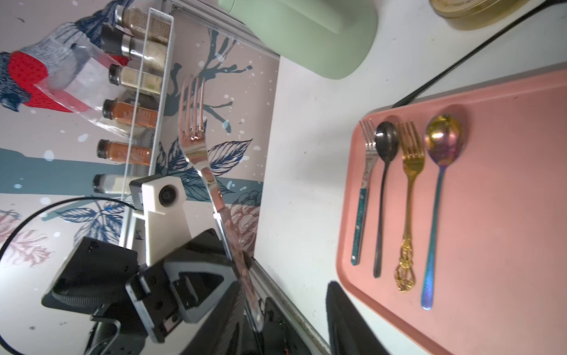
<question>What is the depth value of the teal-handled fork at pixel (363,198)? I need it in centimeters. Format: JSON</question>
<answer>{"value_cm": 31.7}</answer>
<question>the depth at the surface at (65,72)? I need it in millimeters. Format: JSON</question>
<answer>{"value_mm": 456}</answer>
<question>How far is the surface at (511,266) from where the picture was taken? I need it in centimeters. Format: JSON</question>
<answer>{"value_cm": 18.4}</answer>
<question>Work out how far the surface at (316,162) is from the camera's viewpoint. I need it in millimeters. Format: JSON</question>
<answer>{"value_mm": 445}</answer>
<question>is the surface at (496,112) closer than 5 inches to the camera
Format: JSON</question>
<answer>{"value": false}</answer>
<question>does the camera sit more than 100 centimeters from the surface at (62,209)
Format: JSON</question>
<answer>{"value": false}</answer>
